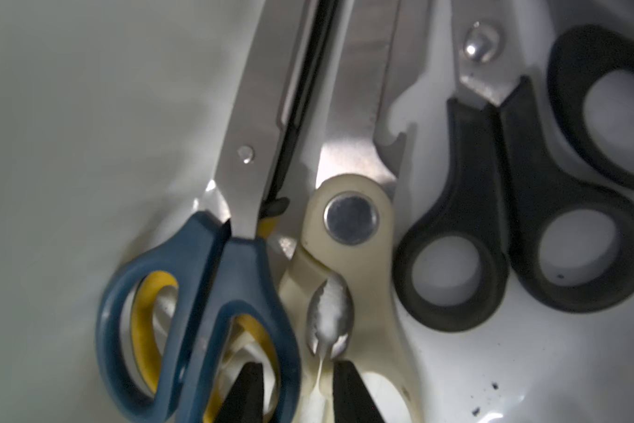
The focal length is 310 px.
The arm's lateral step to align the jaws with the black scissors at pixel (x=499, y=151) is 5.3 cm to the right.
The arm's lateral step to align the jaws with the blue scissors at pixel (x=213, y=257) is 2.5 cm to the left.
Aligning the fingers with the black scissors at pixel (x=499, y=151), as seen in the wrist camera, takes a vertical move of 6.3 cm up.
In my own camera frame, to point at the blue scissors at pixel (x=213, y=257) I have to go up.
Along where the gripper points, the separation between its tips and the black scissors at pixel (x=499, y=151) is 2.0 cm.
